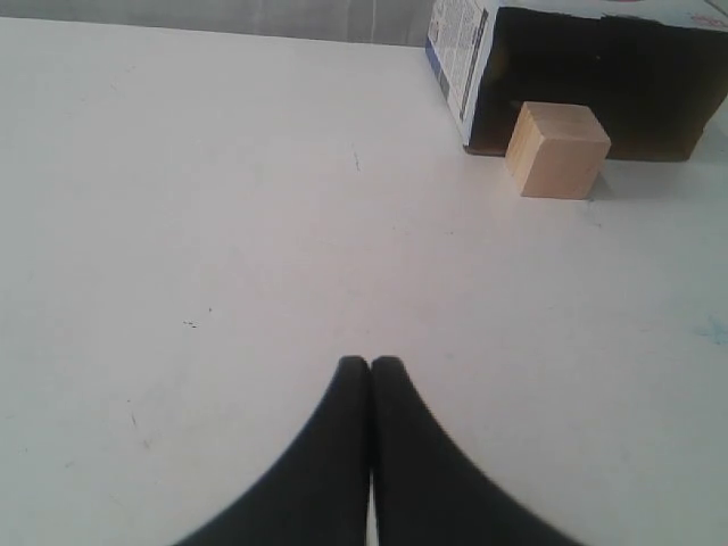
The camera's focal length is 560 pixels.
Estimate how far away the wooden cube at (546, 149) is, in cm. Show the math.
Physical span ≈ 8.5 cm
Opposite edges: (509, 147), (605, 154)
Span in pixels = sqrt((605 - 509)^2 + (154 - 147)^2) = 96 px
Distance = focal length * physical span / span in pixels = 560 * 8.5 / 96 = 49.6 cm
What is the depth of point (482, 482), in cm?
7.3
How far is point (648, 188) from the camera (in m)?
0.553
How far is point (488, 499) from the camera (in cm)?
6.9
